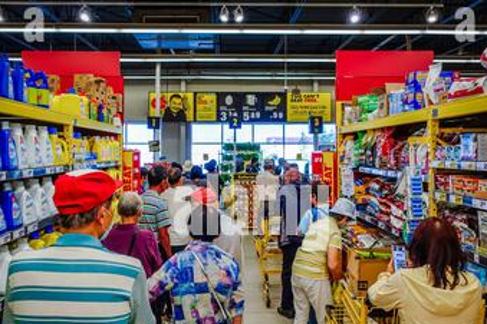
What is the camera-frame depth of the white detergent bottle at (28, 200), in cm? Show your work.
Edge pixels: (21, 181), (31, 223)
True size across the view: about 29.8 cm
Size in pixels = sqrt((31 - 21)^2 + (223 - 181)^2) = 43 px
Focal length: about 520 px
Distance = focal length * true size / size in pixels = 520 * 29.8 / 43 = 360.4 cm
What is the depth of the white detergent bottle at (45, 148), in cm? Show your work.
Edge pixels: (40, 126), (46, 166)
True size across the view: about 31.2 cm
Size in pixels = sqrt((46 - 40)^2 + (166 - 126)^2) = 40 px
Distance = focal length * true size / size in pixels = 520 * 31.2 / 40 = 405.6 cm
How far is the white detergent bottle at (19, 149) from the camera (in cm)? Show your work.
Edge pixels: (16, 123), (23, 168)
True size across the view: about 31.0 cm
Size in pixels = sqrt((23 - 16)^2 + (168 - 123)^2) = 46 px
Distance = focal length * true size / size in pixels = 520 * 31.0 / 46 = 350.4 cm
